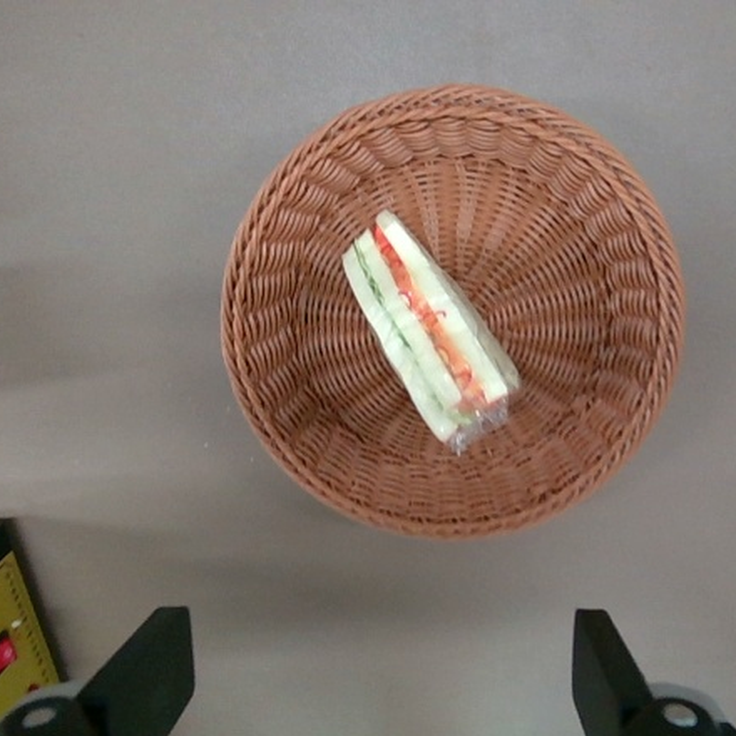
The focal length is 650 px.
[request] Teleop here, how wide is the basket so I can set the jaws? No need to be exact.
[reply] 291 millimetres.
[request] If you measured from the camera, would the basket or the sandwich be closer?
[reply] The sandwich.
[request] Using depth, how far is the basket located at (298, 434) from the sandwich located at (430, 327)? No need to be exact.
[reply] 141 millimetres.
